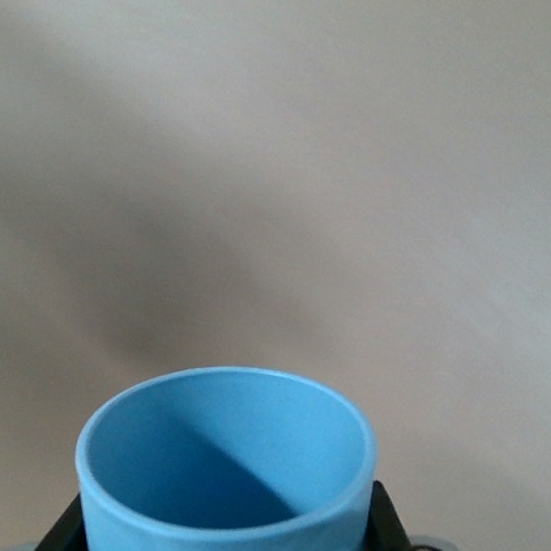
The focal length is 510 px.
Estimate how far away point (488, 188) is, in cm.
32.9
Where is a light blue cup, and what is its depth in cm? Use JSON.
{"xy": [225, 477], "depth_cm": 17.4}
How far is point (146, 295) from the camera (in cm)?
39.0
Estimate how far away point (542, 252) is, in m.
0.329
